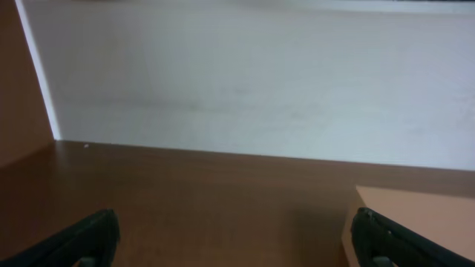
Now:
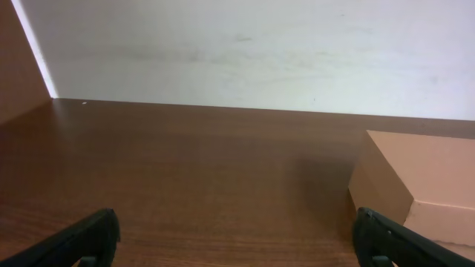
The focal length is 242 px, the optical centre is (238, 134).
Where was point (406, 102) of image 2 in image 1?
[394, 152]
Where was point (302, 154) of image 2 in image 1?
[296, 204]
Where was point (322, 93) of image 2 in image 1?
[315, 142]
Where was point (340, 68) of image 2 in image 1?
[330, 120]
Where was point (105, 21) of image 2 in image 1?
[115, 72]
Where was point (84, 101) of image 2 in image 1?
[86, 144]
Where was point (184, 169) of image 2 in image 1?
[180, 218]
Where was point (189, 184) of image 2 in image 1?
[185, 234]
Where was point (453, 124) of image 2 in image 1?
[440, 175]
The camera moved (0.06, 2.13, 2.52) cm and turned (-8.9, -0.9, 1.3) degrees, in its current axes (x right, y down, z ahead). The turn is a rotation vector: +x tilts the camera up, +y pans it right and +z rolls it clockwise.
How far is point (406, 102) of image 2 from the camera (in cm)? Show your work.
Match in image 1: (394, 152)
Lens distortion: small
Corrected for the turn = (394, 152) rotated by (8.9, 0.9, -1.3) degrees = (400, 111)
Parallax in y = 111 - 102 = 9 px, too small to triangulate
Estimated depth ~ 58.7 cm
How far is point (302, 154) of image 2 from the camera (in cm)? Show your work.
Match in image 1: (296, 204)
Lens distortion: small
Corrected for the turn = (296, 204) rotated by (8.9, 0.9, -1.3) degrees = (299, 164)
Parallax in y = 164 - 154 = 10 px
Pixels from centre = 164 - 134 = 30 px
Depth = (focal length * move down - pixels from centre * move ahead) / parallax = (242 * 2.13 - 30 * 2.52) / 10 = (515.46 - 75.6) / 10 = 439.86 / 10 = 44.0 cm
